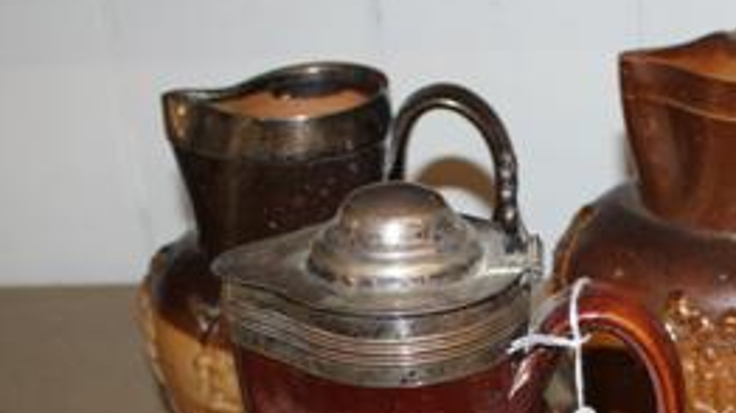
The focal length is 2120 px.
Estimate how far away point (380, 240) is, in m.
0.597
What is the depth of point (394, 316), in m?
0.587
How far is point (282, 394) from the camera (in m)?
0.612
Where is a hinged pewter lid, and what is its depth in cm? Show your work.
Pixel: (383, 290)
Opposite edges: (226, 302), (537, 279)
Apparent span = sqrt((537 - 226)**2 + (302 - 279)**2) = 312 px
Physical span ~ 8.8 cm
Depth = focal length * physical span / apparent span = 2120 * 8.8 / 312 = 59.8 cm
